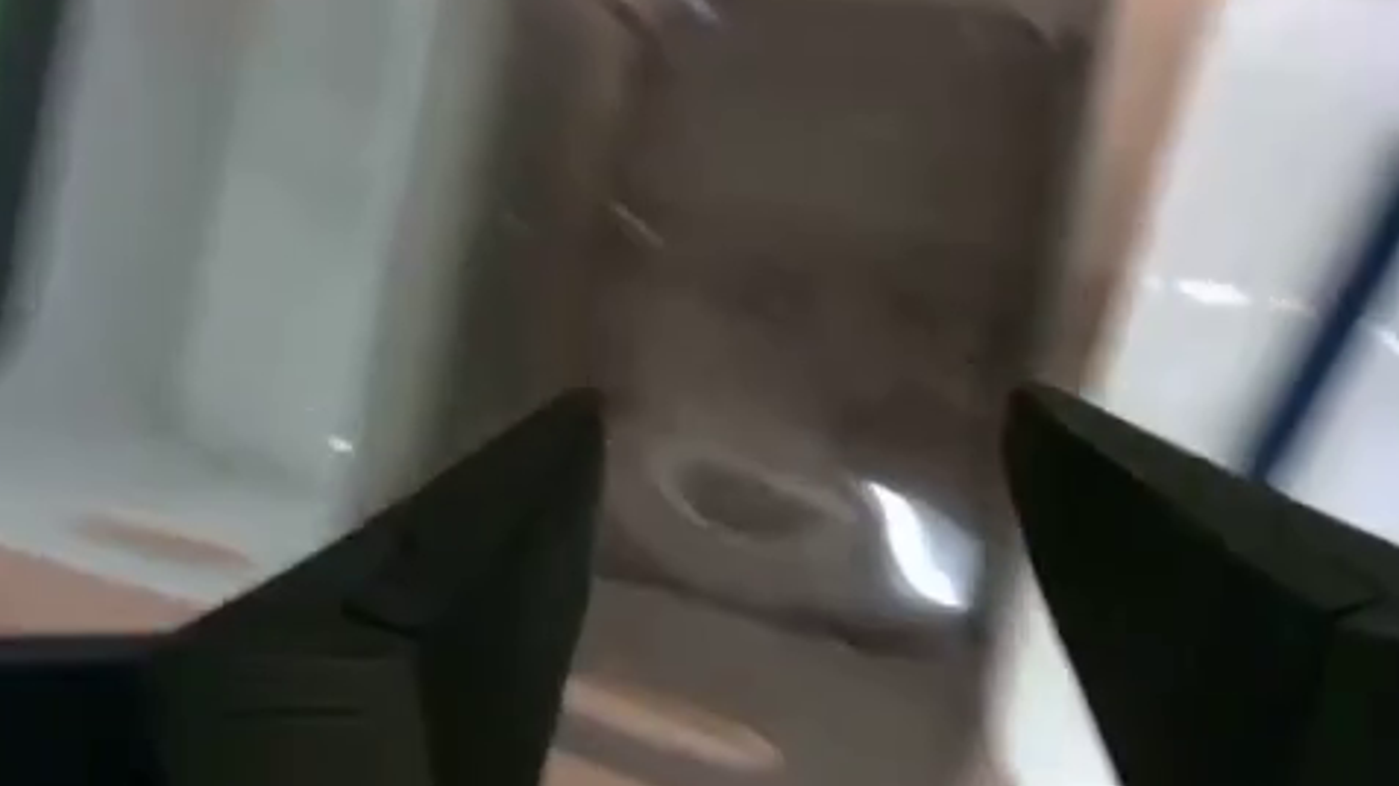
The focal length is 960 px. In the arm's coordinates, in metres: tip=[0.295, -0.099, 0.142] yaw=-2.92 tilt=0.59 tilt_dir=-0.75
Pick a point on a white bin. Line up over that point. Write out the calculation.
White bin: at (195, 414)
Spot straight below the gripper: (984, 417)
Error right in the image ≈ -0.253 m
Error up in the image ≈ -0.001 m
Image right, in the arm's axes = (cos(yaw), sin(yaw)) = (cos(-2.92), sin(-2.92)) = (-0.976, -0.220)
Image up, in the arm's axes = (-sin(yaw), cos(yaw)) = (0.220, -0.976)
Move = error right · image right + error up · image up = -0.253 · (-0.976, -0.220) + (-0.001) · (0.220, -0.976) = (0.247, 0.057) m
Target = tip + move = (0.295, -0.099) + (0.247, 0.057) = (0.542, -0.042) m
Distance to move = √(0.247² + 0.057²) = 0.253 m
Lined up before the move (within 0.02 m)? 0.253 ≥ 0.02, so no
